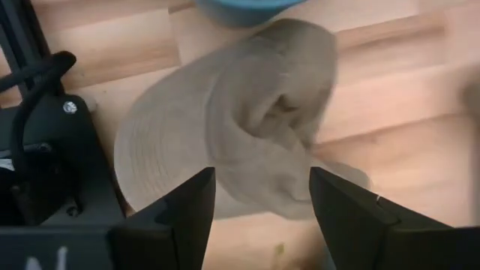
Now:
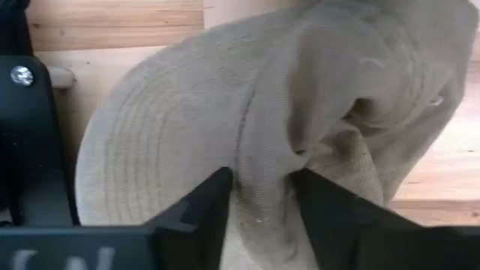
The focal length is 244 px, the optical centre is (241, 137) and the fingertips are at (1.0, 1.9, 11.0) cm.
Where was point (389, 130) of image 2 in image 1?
[301, 106]
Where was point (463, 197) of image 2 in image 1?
[363, 131]
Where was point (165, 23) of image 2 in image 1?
[150, 57]
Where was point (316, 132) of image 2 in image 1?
[256, 118]
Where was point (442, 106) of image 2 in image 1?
[327, 88]
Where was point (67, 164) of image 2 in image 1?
[108, 162]
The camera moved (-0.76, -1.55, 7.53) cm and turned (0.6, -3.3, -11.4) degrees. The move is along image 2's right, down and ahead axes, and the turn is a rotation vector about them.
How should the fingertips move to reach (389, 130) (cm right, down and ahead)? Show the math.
In image 1: (301, 106)
Lens distortion: small
With the camera's turn undone = (301, 106) rotated by (-0.6, 3.3, 11.4) degrees = (321, 122)
Shift in x = 321 − 389 = -68 px
Pixels from centre = 321 − 241 = 80 px
Depth = (focal length × move right − pixels from centre × move ahead) / shift = (244 × (-0.76) − 80 × 7.53) / (-68) = (-185.44 − 602.4) / (-68) = -787.84 / (-68) = 11.6 cm
Right of the camera = (x − centre x) × depth / focal length = (389 − 241) × 11.6 / 244 = 7.0 cm
Down from the camera = (y − centre y) × depth / focal length = (130 − 137) × 11.6 / 244 = -0.3 cm
From the fingertips = (right, down, depth) − fingertips = (7.0, -0.3, 11.6) − (1.0, 1.9, 11.0) = (6.0, -2.2, 0.6) cm
Between the fingers? no
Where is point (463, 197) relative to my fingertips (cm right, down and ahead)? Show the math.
In image 1: (363, 131)
Lens distortion: small
With the camera's turn undone = (363, 131) rotated by (-0.6, 3.3, 11.4) degrees = (380, 160)
Shift in x = 380 − 463 = -83 px
Pixels from centre = 380 − 241 = 139 px
Depth = (focal length × move right − pixels from centre × move ahead) / shift = (244 × (-0.76) − 139 × 7.53) / (-83) = (-185.44 − 1046.67) / (-83) = -1232.11 / (-83) = 14.8 cm
Right of the camera ≈ 13.7 cm
Down from the camera ≈ 3.7 cm
From the fingertips = (right, down, depth) − fingertips = (13.7, 3.7, 14.8) − (1.0, 1.9, 11.0) = (12.7, 1.8, 3.8) cm
Between the fingers? no
